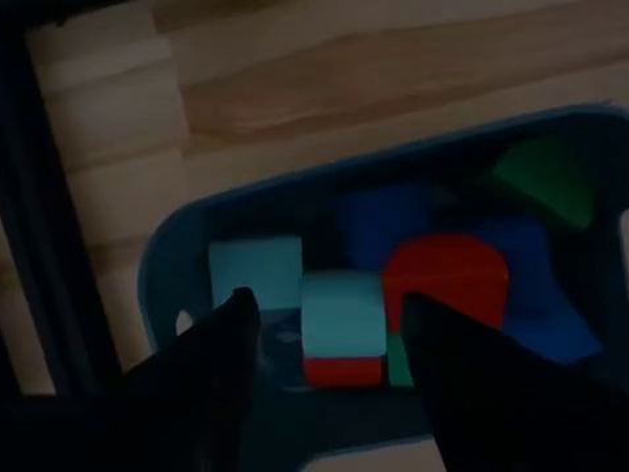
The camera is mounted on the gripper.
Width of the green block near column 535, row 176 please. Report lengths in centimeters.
Something like 2.1 cm.
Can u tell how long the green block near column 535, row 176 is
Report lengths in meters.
Around 0.033 m, longest side.
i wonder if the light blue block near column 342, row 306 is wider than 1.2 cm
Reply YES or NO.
YES.
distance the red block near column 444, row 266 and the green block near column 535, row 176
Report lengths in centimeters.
Around 4.0 cm, point to point.
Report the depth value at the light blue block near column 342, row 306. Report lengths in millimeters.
The camera is 150 mm from the light blue block near column 342, row 306.
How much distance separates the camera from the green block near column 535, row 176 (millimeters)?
Around 133 mm.
